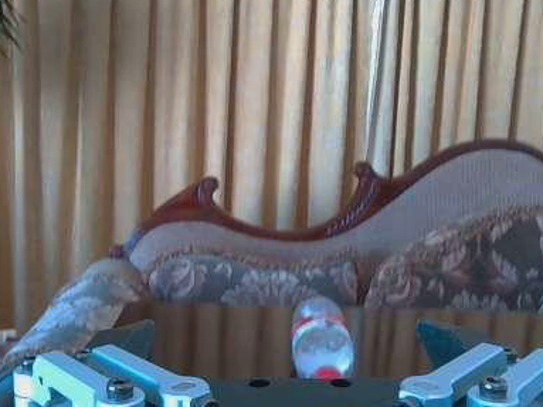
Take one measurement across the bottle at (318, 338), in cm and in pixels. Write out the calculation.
True size ~ 6.2 cm
Edges: (292, 338), (350, 338)
Apparent size = 350 - 292 = 58 px
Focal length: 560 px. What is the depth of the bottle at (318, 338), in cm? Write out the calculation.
Distance = focal length * true size / apparent size = 560 * 6.2 / 58 = 59.9 cm
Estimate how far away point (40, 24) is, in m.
2.419
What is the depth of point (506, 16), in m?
2.586
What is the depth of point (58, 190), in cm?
253.6
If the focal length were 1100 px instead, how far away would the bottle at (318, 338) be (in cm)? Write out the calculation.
Distance = focal length * true size / apparent size = 1100 * 6.2 / 58 = 117.6 cm
